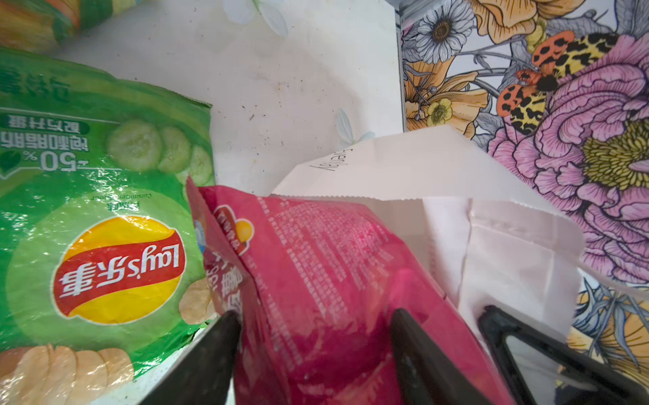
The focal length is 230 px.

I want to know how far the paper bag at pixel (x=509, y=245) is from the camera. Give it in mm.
146
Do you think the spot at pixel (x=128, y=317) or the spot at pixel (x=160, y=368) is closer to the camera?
spot at pixel (x=128, y=317)
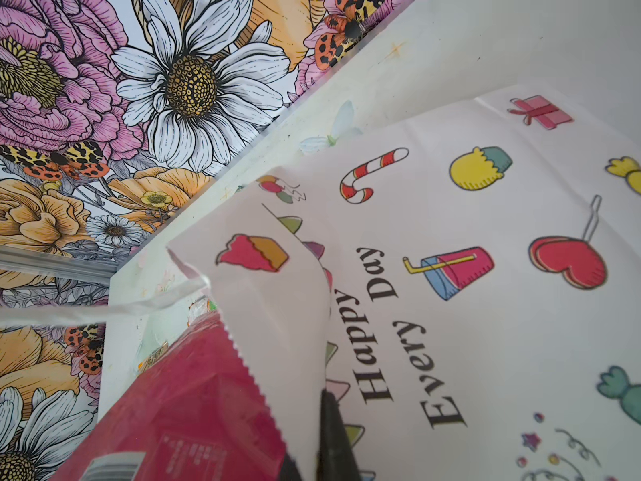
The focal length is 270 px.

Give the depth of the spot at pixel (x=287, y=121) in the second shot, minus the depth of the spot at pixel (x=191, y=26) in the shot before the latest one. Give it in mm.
260
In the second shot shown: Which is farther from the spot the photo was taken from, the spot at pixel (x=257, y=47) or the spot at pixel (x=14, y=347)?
spot at pixel (x=14, y=347)
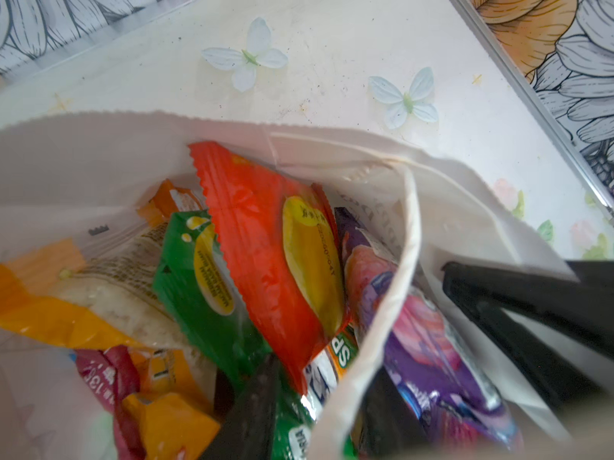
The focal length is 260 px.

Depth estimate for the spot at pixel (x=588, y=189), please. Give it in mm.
383
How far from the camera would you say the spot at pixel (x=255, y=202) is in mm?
91
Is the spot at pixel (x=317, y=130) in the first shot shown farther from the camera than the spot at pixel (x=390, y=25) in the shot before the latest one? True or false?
False.
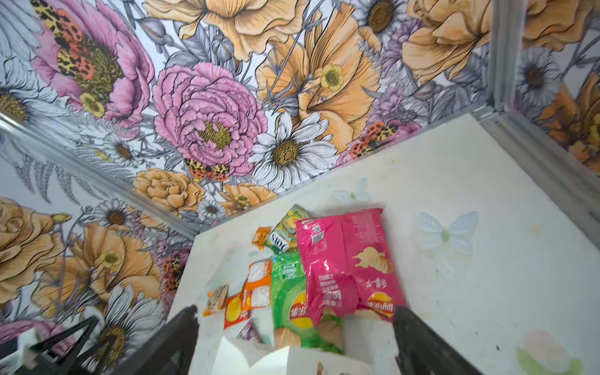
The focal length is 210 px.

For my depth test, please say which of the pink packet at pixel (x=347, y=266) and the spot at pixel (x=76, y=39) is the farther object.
spot at pixel (x=76, y=39)
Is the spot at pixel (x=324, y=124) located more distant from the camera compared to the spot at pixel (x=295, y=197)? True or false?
False.
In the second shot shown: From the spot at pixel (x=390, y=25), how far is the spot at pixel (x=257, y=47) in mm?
206
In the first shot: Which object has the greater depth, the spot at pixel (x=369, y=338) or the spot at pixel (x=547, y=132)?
spot at pixel (x=547, y=132)
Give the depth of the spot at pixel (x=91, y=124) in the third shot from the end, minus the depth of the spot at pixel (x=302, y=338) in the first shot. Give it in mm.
398
